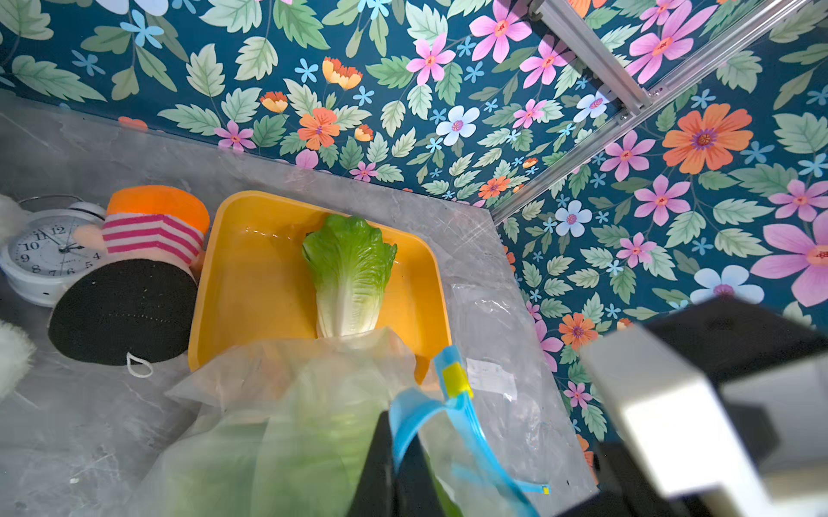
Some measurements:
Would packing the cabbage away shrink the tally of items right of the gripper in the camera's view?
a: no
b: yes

a

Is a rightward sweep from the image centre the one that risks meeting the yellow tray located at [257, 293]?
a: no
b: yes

a

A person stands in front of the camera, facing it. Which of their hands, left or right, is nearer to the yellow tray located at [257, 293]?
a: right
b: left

a

